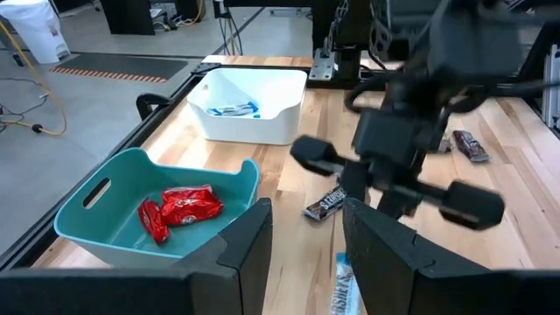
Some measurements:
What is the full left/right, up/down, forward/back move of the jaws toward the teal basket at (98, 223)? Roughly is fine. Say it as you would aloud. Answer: Left by twenty-four centimetres / down by fourteen centimetres / forward by twenty centimetres.
